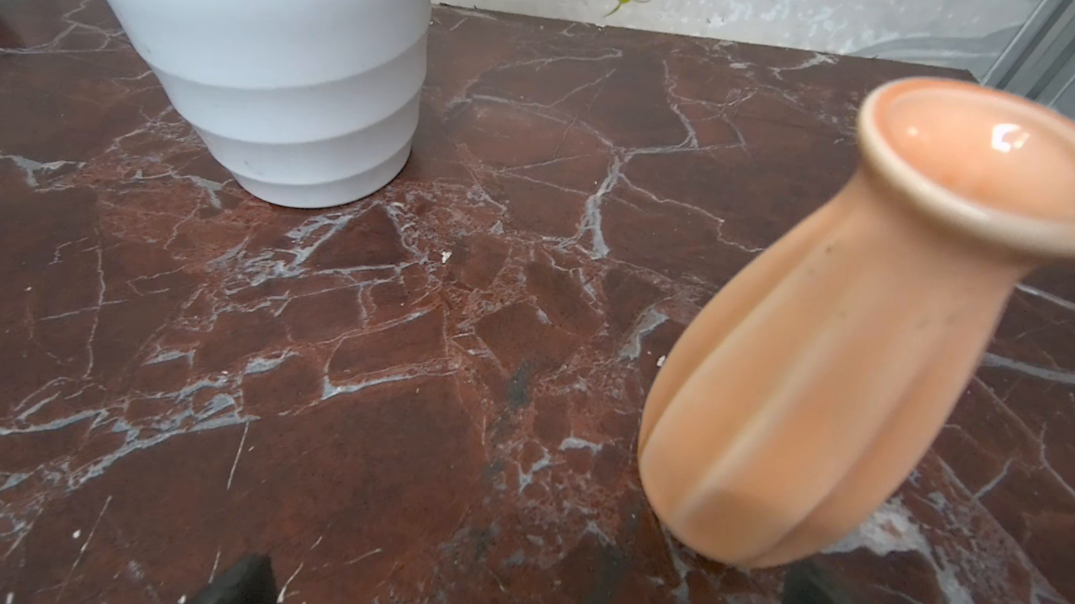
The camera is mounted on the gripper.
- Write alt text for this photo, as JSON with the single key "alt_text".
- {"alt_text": "A glossy peach vase and part of a white pot on a dark reddish-brown marble-patterned surface with pale veins."}
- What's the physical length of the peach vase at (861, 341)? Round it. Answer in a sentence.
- At its longest, the peach vase at (861, 341) measures roughly 12 centimetres.
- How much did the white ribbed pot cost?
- I can't tell the pot's price from the photo.
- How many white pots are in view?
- There is one white pot in view.
